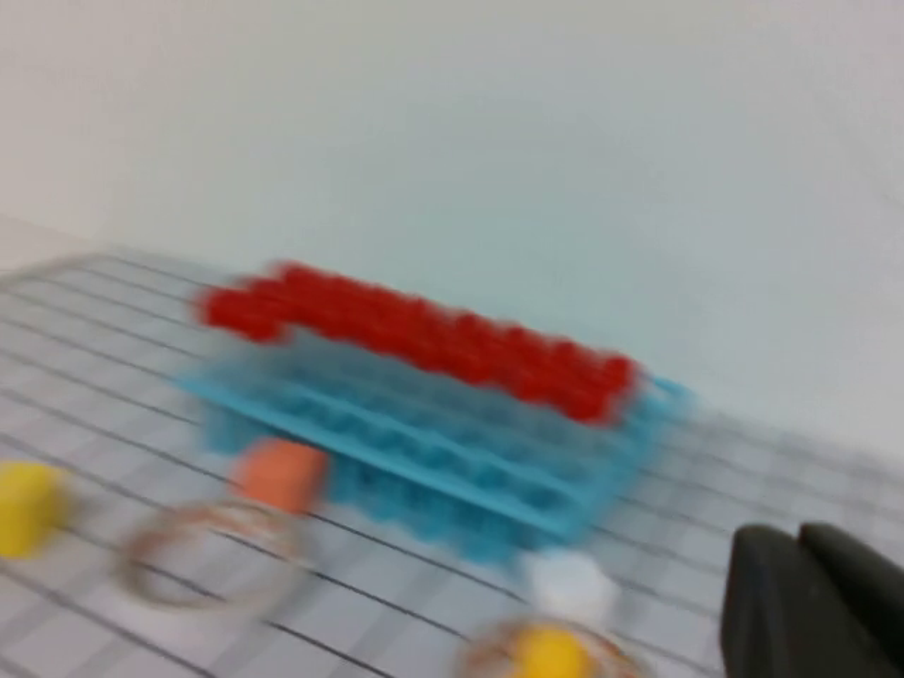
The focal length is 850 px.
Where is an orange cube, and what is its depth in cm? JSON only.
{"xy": [280, 472], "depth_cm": 41.2}
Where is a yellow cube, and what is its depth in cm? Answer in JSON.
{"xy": [33, 497], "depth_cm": 41.3}
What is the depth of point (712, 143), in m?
0.520
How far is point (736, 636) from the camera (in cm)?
10.9
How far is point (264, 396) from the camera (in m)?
0.464
